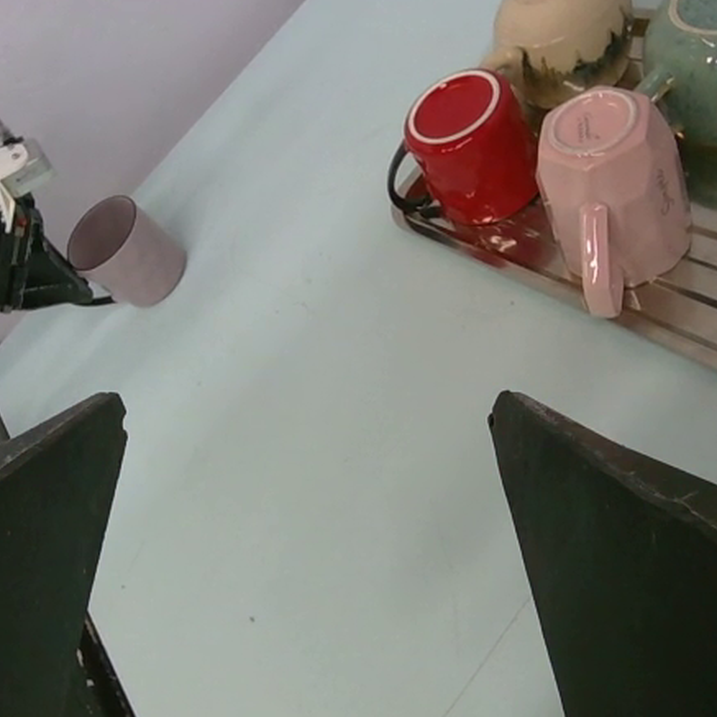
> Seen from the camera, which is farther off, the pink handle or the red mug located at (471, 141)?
Farther: the red mug
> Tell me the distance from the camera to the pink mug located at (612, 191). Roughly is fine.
Somewhere near 14 inches.
